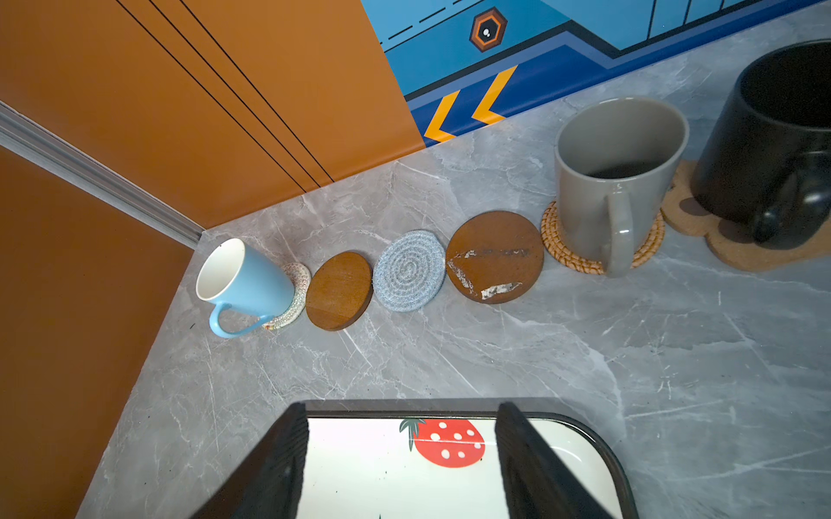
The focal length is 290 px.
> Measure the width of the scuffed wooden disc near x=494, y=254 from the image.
10.7 centimeters wide.
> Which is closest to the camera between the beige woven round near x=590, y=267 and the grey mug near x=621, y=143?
Pretty sure it's the grey mug.
